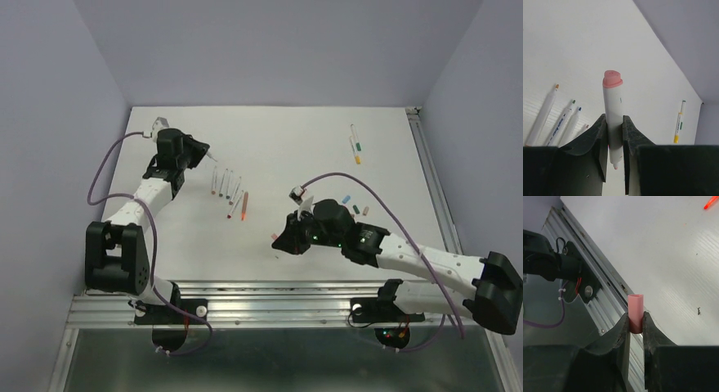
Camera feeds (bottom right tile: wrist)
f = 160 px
1. The pink cap at (636, 305): how wide, in meters?
0.012 m
2. What distance is the pink cap at (636, 305) from the camera at, in meters?
0.127 m
3. How long is the pink cap at (636, 305) in actual size, in meters?
0.031 m
